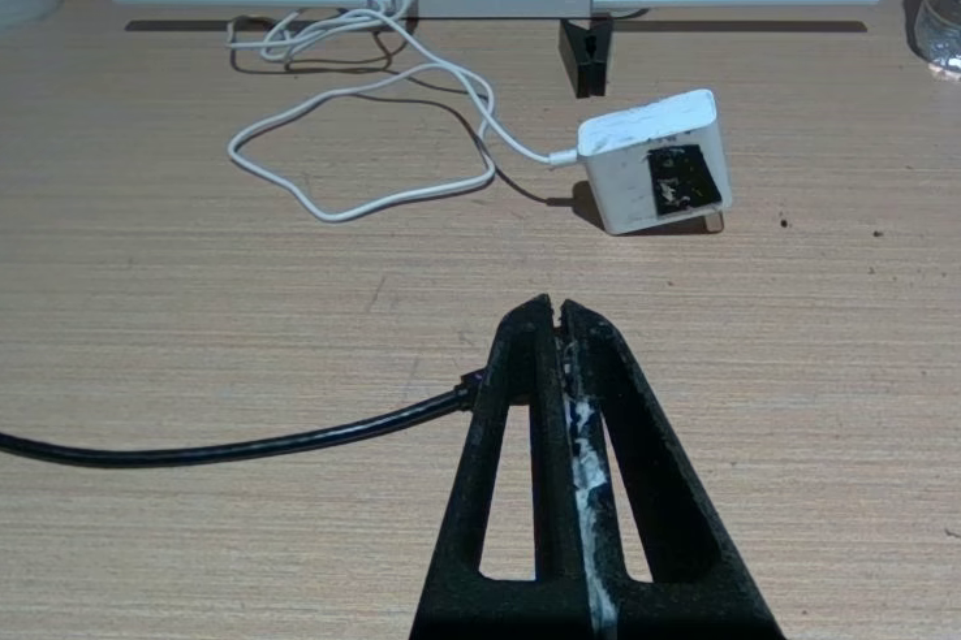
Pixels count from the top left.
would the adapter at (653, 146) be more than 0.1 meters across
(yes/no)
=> No.
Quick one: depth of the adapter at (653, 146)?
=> 0.360 meters.
